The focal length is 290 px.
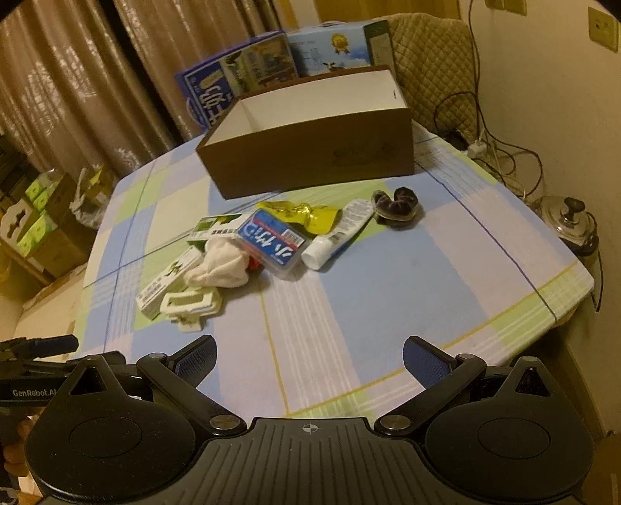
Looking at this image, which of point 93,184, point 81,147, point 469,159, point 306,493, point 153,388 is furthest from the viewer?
point 81,147

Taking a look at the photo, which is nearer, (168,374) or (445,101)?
(168,374)

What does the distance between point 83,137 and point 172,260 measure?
1.638 metres

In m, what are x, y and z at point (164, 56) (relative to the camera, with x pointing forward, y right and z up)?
(1.127, -0.800, 1.172)

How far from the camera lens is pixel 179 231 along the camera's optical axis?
1.645 feet

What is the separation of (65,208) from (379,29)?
1465mm

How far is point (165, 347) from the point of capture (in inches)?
13.60

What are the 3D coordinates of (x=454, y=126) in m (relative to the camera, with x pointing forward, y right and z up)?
(0.860, 0.519, 0.514)

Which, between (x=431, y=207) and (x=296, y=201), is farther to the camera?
(x=296, y=201)

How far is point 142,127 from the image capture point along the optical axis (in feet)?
4.506

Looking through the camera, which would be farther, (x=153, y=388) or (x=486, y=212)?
(x=486, y=212)

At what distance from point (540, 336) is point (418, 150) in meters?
0.369

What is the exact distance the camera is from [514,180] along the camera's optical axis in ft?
2.563

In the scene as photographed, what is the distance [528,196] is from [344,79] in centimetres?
67.0

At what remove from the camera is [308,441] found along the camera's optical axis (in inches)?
2.03

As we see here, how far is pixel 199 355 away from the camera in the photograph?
106mm

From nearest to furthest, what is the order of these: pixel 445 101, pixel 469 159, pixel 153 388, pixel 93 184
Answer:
pixel 153 388 < pixel 469 159 < pixel 445 101 < pixel 93 184

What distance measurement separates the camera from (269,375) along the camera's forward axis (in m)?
0.289

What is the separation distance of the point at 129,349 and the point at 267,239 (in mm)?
266

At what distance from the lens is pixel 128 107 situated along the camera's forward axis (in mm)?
1239

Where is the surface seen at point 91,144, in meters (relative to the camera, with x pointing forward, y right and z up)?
(1.320, -1.380, 0.788)

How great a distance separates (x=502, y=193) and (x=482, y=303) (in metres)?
0.198

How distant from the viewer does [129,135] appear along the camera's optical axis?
1414 millimetres
